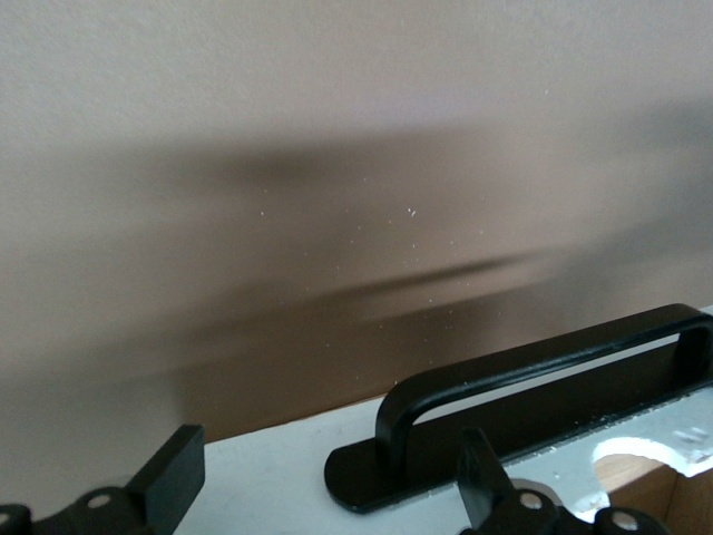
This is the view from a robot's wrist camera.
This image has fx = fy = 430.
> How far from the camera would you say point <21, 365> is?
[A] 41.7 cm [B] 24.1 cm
[B] 24.1 cm
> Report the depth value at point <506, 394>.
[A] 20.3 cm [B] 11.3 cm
[A] 20.3 cm
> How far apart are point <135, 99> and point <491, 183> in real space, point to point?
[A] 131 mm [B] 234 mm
[B] 234 mm
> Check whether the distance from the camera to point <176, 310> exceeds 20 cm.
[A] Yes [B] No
[A] Yes
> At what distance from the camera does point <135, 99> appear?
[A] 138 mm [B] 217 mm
[B] 217 mm
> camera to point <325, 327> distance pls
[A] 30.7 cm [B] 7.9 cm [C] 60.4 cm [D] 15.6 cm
[A] 30.7 cm
